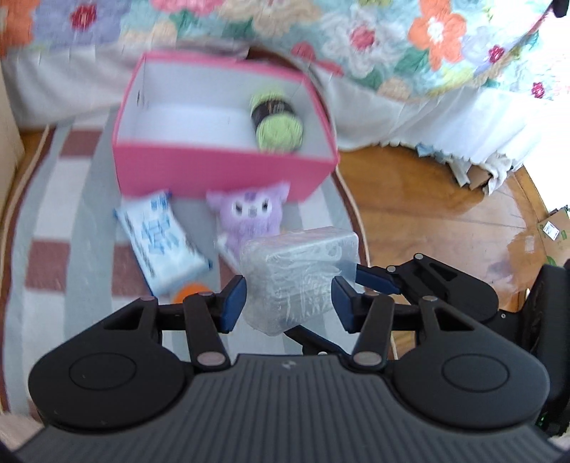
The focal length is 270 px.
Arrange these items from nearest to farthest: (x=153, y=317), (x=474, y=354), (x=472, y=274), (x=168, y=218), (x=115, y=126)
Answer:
(x=474, y=354)
(x=153, y=317)
(x=115, y=126)
(x=168, y=218)
(x=472, y=274)

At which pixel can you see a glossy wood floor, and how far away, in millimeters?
(428, 214), 588 millimeters

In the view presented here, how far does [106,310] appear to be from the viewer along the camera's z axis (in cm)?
23.6

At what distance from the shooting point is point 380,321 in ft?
0.260

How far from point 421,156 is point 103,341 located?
81.8 cm

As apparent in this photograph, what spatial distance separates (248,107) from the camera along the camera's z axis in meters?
0.464

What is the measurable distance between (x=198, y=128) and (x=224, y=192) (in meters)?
0.152

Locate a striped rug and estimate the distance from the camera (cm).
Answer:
(71, 214), 26.6 cm

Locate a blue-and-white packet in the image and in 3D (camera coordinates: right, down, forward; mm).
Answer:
(160, 239), at (-148, 22, 287)

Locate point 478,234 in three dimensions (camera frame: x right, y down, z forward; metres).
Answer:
(0.602, 0.045, 0.678)

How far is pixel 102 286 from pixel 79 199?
0.130 metres

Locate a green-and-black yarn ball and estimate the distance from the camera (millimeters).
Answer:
(276, 121), 399 millimeters

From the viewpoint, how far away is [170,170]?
28.5 cm

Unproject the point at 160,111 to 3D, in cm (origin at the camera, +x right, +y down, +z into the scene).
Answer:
(-22.5, -19.2, 40.4)

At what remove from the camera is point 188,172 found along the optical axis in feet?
0.974

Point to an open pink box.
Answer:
[221,171]

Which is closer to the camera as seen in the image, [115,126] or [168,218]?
[115,126]

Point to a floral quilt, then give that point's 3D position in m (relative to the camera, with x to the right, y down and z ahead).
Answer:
(410, 46), at (0.204, -0.288, 0.337)

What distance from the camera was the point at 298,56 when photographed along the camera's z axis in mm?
410

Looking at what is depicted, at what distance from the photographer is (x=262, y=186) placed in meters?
0.356

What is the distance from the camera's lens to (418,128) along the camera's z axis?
0.607m

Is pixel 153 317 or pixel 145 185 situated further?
pixel 145 185

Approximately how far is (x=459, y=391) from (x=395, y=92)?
1.664 feet
